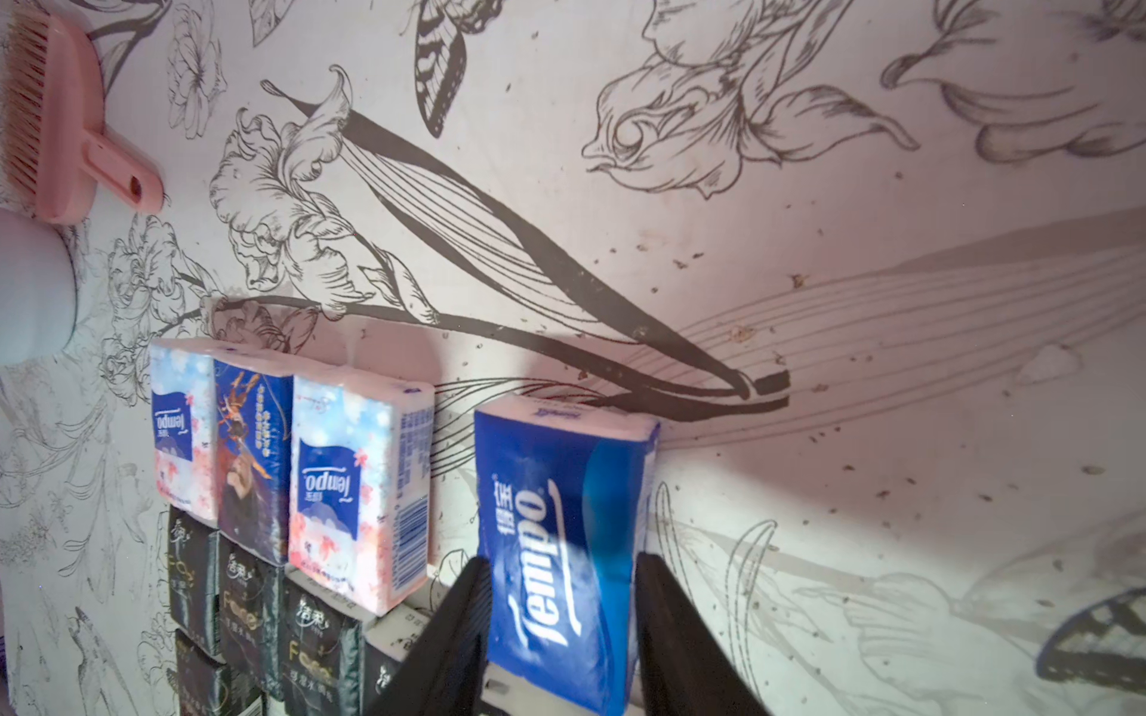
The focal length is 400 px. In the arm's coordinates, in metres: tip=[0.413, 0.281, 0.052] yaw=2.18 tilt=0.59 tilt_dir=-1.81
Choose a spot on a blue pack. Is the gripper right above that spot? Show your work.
Blue pack: at (563, 458)
Going straight down, the gripper lands at: (575, 565)
Offset right in the picture ~ -0.003 m
Offset up in the picture ~ 0.025 m
Picture right, in the arm's axes = (cos(yaw), sin(yaw)) = (cos(2.18), sin(2.18)) = (-0.572, 0.820)
Picture up, in the arm's axes = (-sin(yaw), cos(yaw)) = (-0.820, -0.572)
Move = offset right * picture right + offset up * picture up = -0.003 * (-0.572, 0.820) + 0.025 * (-0.820, -0.572) = (-0.019, -0.017) m
Goal = tip + move = (0.413, 0.281) + (-0.019, -0.017) = (0.394, 0.264) m
Distance to move = sqrt((-0.019)**2 + (-0.017)**2) = 0.025 m
Lined up (within 0.02 m)? 0.025 >= 0.02, so no
